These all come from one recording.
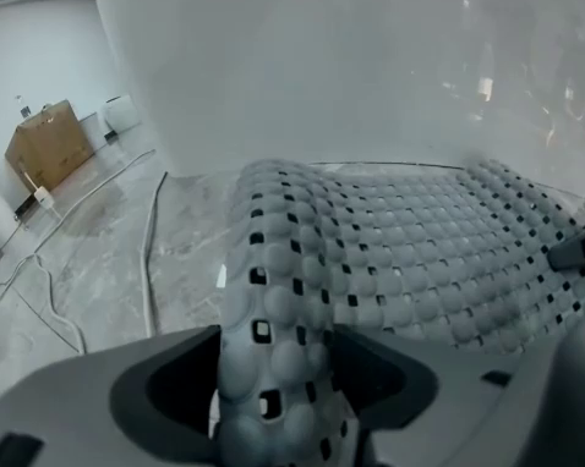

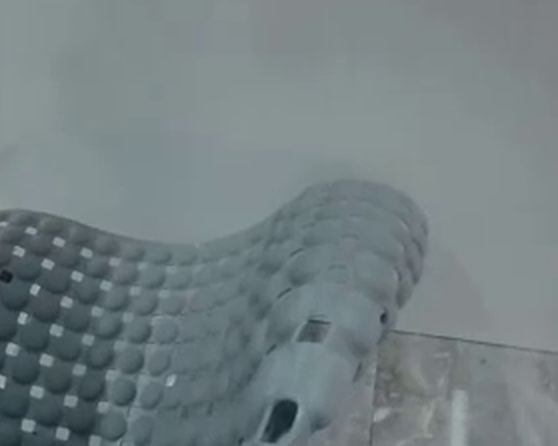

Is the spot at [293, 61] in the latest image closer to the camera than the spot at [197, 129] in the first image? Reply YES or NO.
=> YES
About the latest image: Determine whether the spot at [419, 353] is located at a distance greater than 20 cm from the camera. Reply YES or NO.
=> YES
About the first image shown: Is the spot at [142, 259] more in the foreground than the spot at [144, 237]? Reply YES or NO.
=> YES
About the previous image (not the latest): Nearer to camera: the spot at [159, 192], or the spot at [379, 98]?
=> the spot at [379, 98]
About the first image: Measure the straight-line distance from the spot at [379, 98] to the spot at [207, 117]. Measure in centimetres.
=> 27.1 cm
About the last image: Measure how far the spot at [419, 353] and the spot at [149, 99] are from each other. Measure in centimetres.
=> 37.6 cm
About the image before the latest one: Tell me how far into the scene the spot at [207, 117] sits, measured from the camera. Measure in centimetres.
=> 25.9 cm
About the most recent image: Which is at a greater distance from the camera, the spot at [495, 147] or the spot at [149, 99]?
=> the spot at [149, 99]
